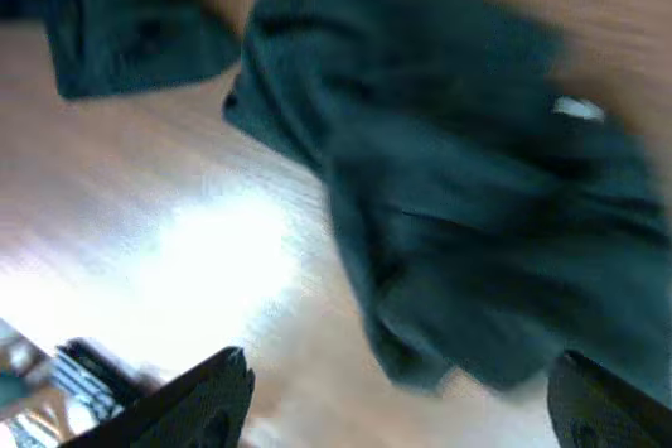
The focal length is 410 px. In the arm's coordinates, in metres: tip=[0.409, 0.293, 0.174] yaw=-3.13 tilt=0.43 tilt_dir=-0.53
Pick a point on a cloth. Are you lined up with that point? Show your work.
Cloth: at (501, 225)
Going straight down, the gripper lands at: (502, 223)
Gap right in the image ≈ -0.001 m
Gap up in the image ≈ -0.002 m
Image right, in the arm's axes = (cos(yaw), sin(yaw)) = (cos(-3.13), sin(-3.13)) = (-1.000, -0.012)
Image up, in the arm's axes = (-sin(yaw), cos(yaw)) = (0.012, -1.000)
Move = gap right * image right + gap up * image up = -0.001 * (-1.000, -0.012) + (-0.002) * (0.012, -1.000) = (0.001, 0.002) m
Target = tip + move = (0.409, 0.293) + (0.001, 0.002) = (0.410, 0.295) m
Distance to move = sqrt(0.001^2 + 0.002^2) = 0.002 m
Lined up (within 0.02 m)? 0.002 < 0.02, so yes
